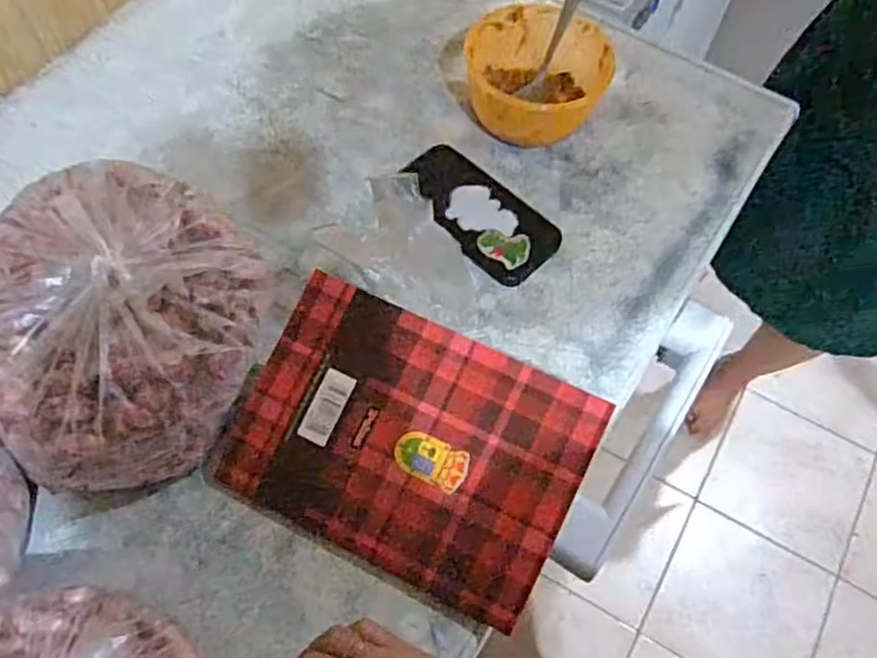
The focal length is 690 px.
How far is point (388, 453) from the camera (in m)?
0.49
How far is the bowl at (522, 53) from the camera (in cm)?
66.1
